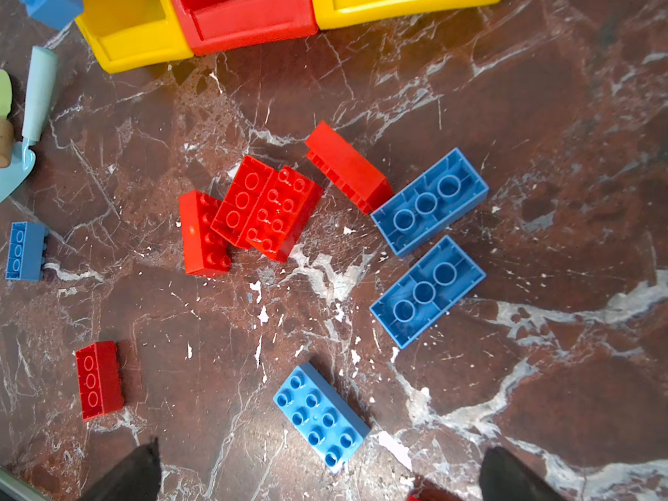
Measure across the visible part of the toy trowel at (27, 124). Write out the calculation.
True span ~ 18.1 cm
Opposite edges: (2, 200), (52, 51)
Span in pixels = sqrt((52 - 2)**2 + (200 - 51)**2) = 157 px
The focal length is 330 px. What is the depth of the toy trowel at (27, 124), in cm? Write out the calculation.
Depth = focal length * true span / span in pixels = 330 * 18.1 / 157 = 38.0 cm
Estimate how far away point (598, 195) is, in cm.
18.9
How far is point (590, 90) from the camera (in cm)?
19.5
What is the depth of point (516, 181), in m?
0.206
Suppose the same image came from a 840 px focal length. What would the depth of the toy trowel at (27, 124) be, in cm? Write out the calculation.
Depth = focal length * true span / span in pixels = 840 * 18.1 / 157 = 96.8 cm
